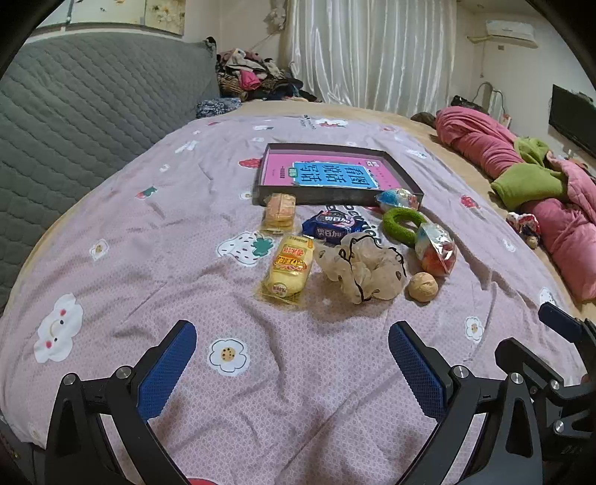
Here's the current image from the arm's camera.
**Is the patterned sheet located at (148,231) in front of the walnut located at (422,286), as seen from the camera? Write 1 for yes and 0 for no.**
0

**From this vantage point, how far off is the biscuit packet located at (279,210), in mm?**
roughly 310 millimeters

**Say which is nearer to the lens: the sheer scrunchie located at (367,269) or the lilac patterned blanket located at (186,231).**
the sheer scrunchie

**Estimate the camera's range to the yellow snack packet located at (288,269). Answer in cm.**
roughly 23.0 centimeters

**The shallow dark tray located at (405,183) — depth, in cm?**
roughly 43.7 centimeters

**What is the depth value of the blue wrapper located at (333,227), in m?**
roughly 0.289 meters

